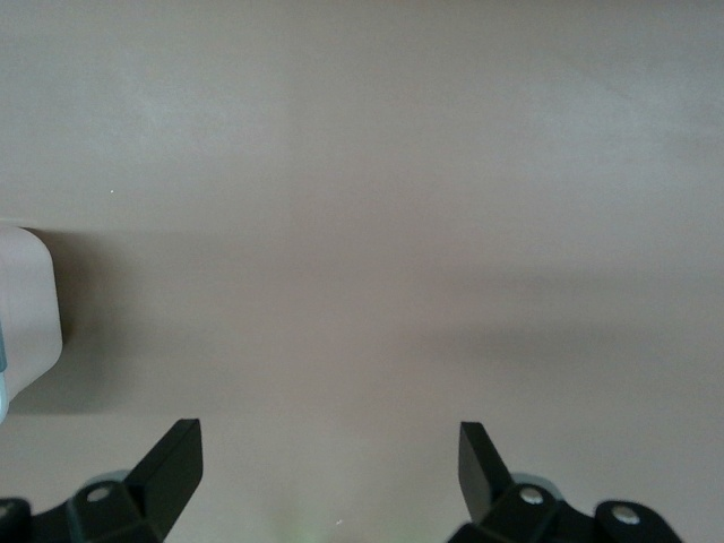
- Q: distance between the box seen at (25, 317) and the table seen at (328, 465)? No need to be exact.
- 42 centimeters
- Where along the depth axis is the box seen at (25, 317), counting from the camera? No need to be exact.
- 47 centimeters
- what is distance between pixel (419, 275) and pixel (540, 227)
No need to be exact.
- 16 centimeters
- How far does the camera sit from pixel (419, 275)? No need to be exact.
- 56 centimeters
- Which one is more in the foreground, pixel (428, 518) or pixel (540, 227)?
- Pixel (540, 227)
- is pixel (27, 250) more distant from the lens than the table seen at (328, 465)
Reply YES or NO.
- NO
- From pixel (27, 250), how far is pixel (404, 339)? No need to be exact.
- 46 centimeters
